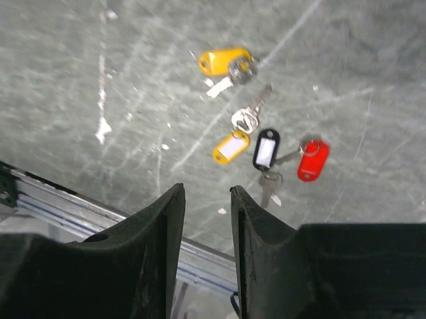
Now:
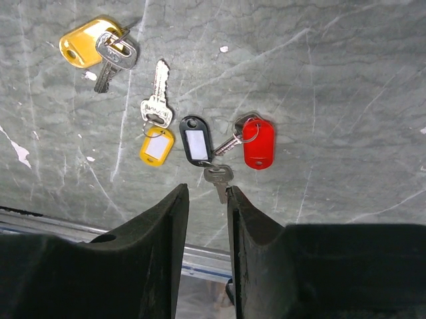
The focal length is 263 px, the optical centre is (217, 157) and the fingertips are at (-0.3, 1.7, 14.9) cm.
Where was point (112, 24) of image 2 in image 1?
[247, 54]
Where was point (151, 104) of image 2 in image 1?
[245, 113]
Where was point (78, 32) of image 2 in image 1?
[219, 51]
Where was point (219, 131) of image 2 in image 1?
[286, 145]
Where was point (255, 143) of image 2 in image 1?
[311, 159]
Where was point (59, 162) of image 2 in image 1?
[133, 144]
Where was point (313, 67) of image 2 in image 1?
[369, 113]
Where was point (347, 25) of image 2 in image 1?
[396, 93]
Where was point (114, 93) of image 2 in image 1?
[220, 98]
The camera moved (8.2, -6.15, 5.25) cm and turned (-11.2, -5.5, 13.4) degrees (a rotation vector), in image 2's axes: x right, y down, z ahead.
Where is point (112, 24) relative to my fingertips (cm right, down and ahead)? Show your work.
Same point in image 1: (247, 54)
Lens distortion: small
Corrected for the turn = (247, 54) rotated by (11.2, 5.5, -13.4) degrees = (243, -20)
Parallax in x = 243 - 112 = 131 px
Pixels from centre = 243 - 217 = 26 px
Depth = (focal length × move right - pixels from centre × move ahead) / parallax = (263 × 8.2 - 26 × 5.25) / 131 = (2156.6 - 136.5) / 131 = 2020.1 / 131 = 15.4 cm
Right of the camera ≈ -6.3 cm
Down from the camera ≈ -7.9 cm
Offset = (right, down, depth) - fingertips = (-6.3, -7.9, 15.4) - (-0.3, 1.7, 14.9) = (-6.0, -9.6, 0.5) cm
Would closing now pinch that exact spot? no
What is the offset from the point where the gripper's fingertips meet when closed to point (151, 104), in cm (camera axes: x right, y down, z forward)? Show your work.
Same point in image 1: (245, 113)
Lens distortion: small
Corrected for the turn = (245, 113) rotated by (11.2, 5.5, -13.4) degrees = (255, 48)
Parallax in x = 255 - 151 = 104 px
Pixels from centre = 255 - 217 = 38 px
Depth = (focal length × move right - pixels from centre × move ahead) / parallax = (263 × 8.2 - 38 × 5.25) / 104 = (2156.6 - 199.5) / 104 = 1957.1 / 104 = 18.8 cm
Right of the camera = (x - centre x) × depth / focal length = (151 - 217) × 18.8 / 263 = -4.7 cm
Down from the camera = (y - centre y) × depth / focal length = (104 - 157) × 18.8 / 263 = -3.8 cm
Offset = (right, down, depth) - fingertips = (-4.7, -3.8, 18.8) - (-0.3, 1.7, 14.9) = (-4.4, -5.5, 3.9) cm
Would closing now pinch that exact spot? no
